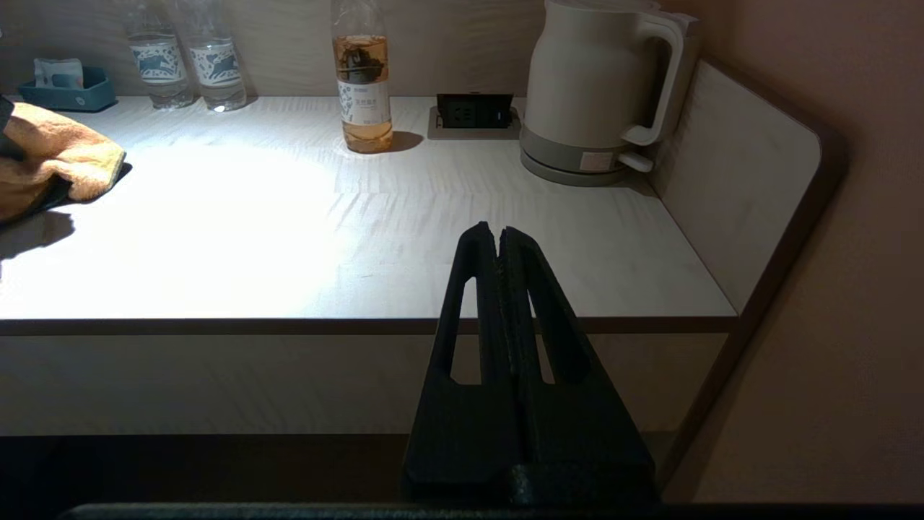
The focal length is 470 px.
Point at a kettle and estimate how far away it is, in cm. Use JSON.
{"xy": [585, 132], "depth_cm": 51.2}
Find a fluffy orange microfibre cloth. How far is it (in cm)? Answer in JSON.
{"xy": [68, 150], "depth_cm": 51.5}
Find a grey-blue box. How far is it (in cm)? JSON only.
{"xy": [91, 98], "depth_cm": 70.7}
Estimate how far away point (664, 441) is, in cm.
50.6
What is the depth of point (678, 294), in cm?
41.3
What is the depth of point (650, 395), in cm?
45.4
